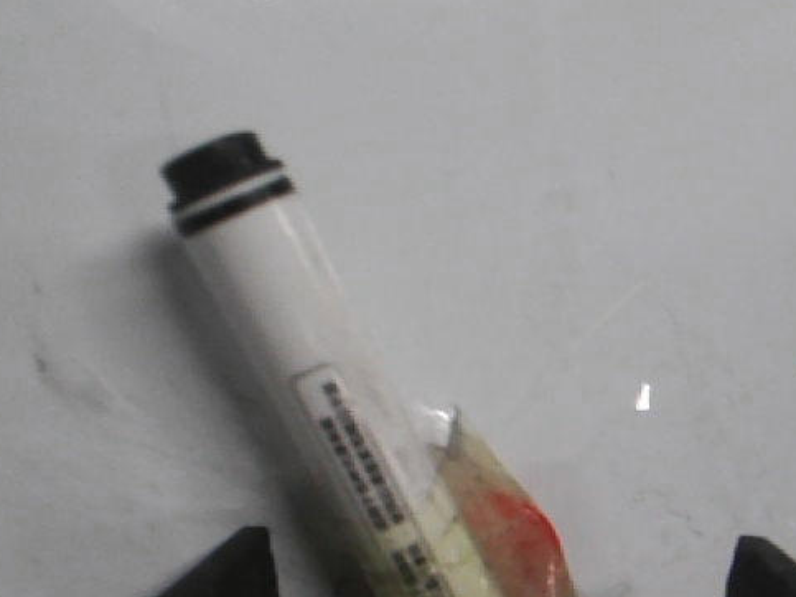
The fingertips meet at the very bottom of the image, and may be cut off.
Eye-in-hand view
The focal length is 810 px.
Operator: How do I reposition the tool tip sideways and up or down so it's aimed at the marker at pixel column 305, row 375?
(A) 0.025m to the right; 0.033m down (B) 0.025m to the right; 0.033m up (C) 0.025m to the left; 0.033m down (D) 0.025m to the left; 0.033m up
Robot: (D)
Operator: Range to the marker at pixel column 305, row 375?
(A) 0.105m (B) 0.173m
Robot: (A)
